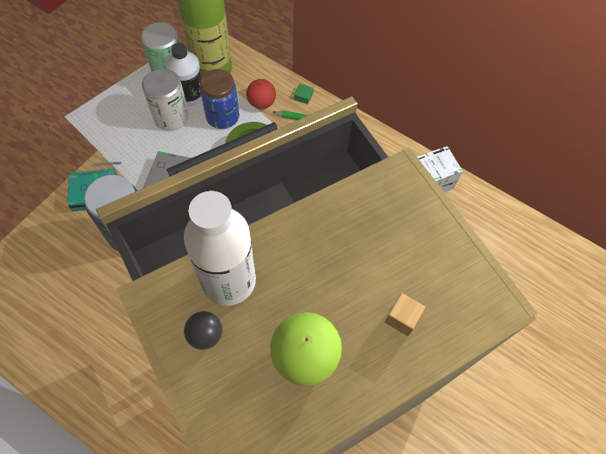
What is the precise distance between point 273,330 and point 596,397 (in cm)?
72.3

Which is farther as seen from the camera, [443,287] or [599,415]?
[599,415]

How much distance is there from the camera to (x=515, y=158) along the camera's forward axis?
146.6 centimetres

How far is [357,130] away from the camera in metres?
0.641

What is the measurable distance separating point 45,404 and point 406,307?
2.313ft

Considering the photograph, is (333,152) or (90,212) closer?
(333,152)

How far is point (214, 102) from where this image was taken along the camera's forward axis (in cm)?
108.9

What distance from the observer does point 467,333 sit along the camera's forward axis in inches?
19.90

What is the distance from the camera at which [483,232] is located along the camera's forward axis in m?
1.084

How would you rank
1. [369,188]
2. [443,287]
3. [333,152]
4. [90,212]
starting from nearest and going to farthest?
[443,287] < [369,188] < [333,152] < [90,212]

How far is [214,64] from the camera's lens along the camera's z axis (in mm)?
1181

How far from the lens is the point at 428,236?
0.548 m

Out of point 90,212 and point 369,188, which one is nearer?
point 369,188

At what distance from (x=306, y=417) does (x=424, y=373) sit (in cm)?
11.0

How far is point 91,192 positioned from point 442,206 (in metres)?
0.617

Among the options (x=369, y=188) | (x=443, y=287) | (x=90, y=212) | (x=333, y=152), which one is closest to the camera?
(x=443, y=287)

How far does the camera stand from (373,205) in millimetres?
561

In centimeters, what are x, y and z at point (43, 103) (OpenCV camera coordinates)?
(-97.3, -46.6, 212.5)

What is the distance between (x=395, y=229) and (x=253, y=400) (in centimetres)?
21.1

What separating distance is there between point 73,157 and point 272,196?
5.185 feet

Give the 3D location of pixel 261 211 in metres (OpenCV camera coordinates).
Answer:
(-0.048, -0.018, 0.657)

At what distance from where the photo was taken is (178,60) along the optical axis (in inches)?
43.27

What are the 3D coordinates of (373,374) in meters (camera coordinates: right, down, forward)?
(0.062, 0.129, 0.487)
